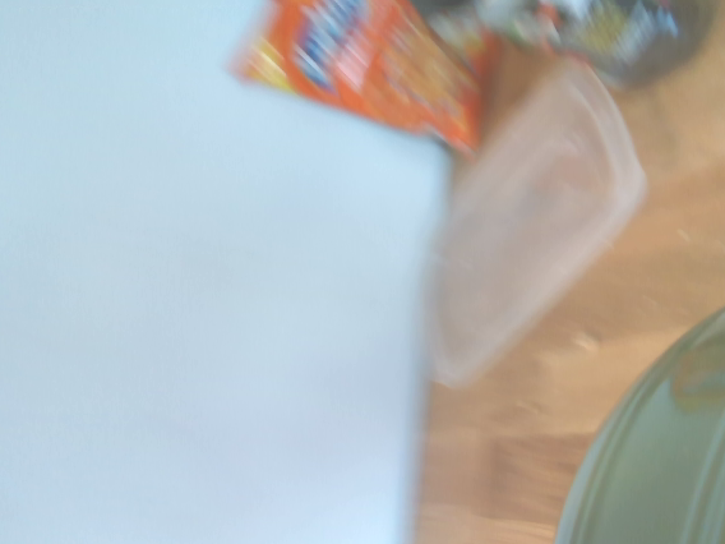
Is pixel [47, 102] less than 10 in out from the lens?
no
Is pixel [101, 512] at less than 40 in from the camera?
yes
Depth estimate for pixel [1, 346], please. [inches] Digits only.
16.7
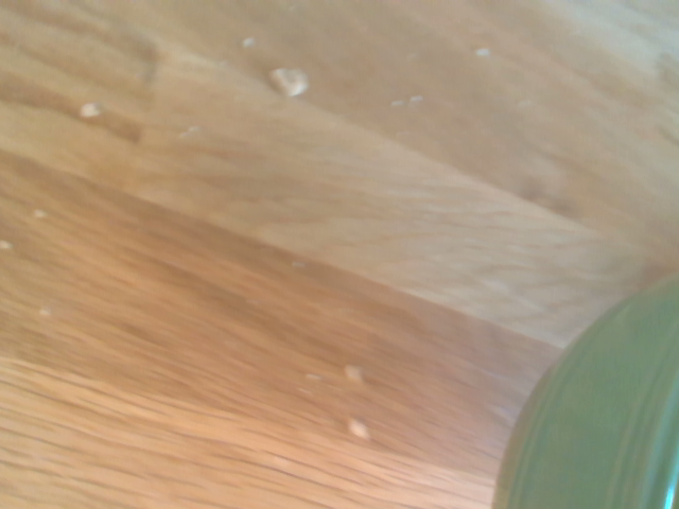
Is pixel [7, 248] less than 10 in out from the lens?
yes
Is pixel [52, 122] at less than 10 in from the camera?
yes
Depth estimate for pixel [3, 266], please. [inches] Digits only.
6.4
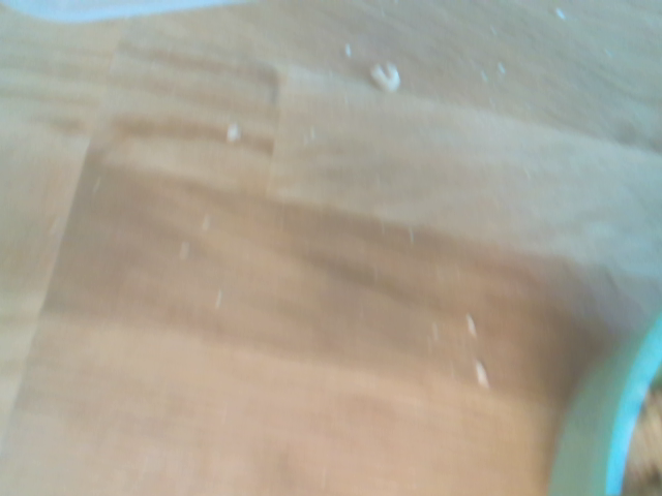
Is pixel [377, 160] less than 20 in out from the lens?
yes
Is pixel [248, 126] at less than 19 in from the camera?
yes
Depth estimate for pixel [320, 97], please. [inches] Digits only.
9.0
